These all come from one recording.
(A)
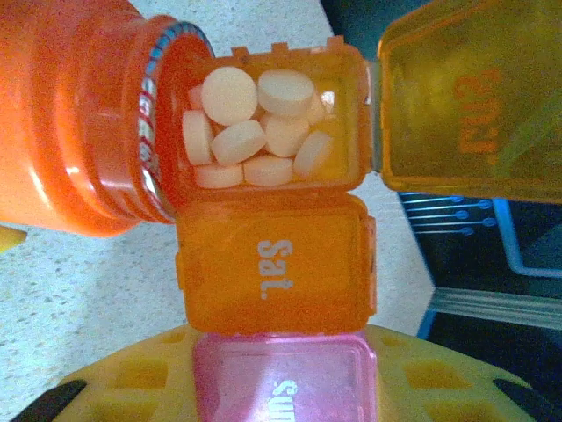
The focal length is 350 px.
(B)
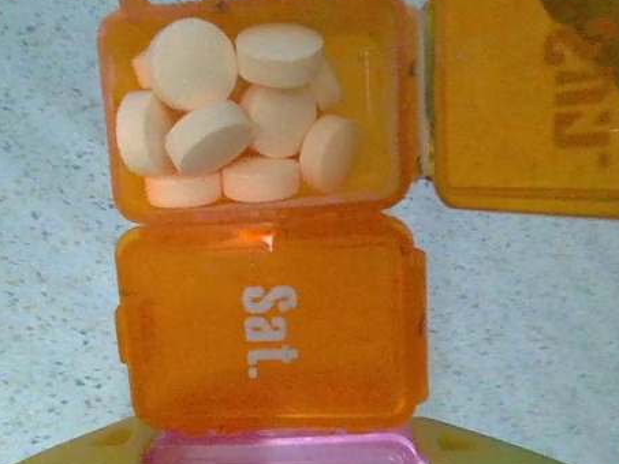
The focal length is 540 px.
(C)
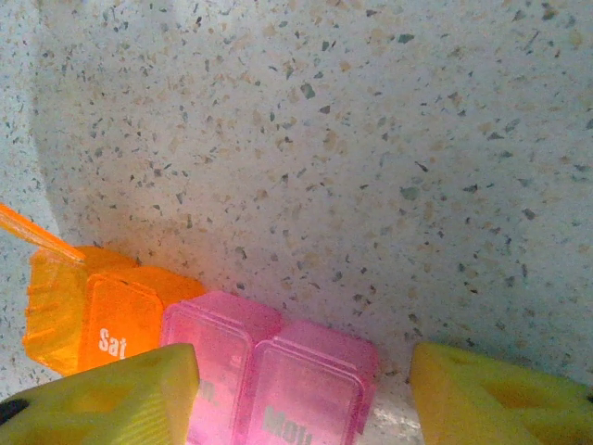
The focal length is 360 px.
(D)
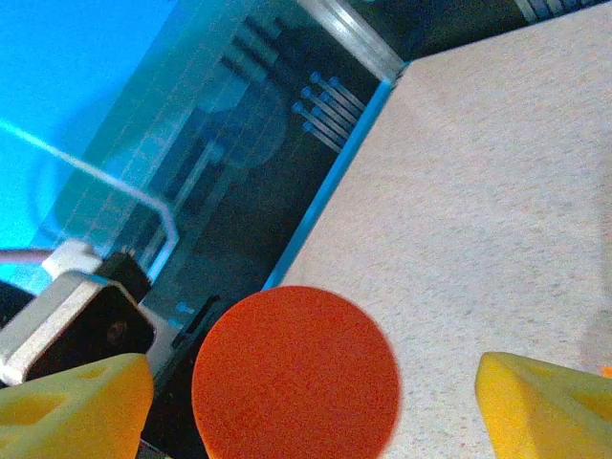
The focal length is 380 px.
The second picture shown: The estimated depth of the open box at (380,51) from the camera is 7 cm.
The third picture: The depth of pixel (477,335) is 9 cm.
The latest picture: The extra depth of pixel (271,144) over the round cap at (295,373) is 67 cm.
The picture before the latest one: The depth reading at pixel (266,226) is 11 cm.
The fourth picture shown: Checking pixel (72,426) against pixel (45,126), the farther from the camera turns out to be pixel (45,126).
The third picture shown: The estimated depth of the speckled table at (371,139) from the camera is 10 cm.
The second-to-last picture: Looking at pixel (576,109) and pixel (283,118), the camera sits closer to pixel (576,109).
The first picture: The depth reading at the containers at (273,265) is 7 cm.
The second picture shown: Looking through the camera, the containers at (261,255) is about 7 cm away.
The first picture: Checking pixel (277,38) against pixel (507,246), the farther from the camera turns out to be pixel (507,246).
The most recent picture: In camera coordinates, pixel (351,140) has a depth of 82 cm.
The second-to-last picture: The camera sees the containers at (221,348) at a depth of 9 cm.
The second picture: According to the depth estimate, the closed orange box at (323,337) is 7 cm from the camera.
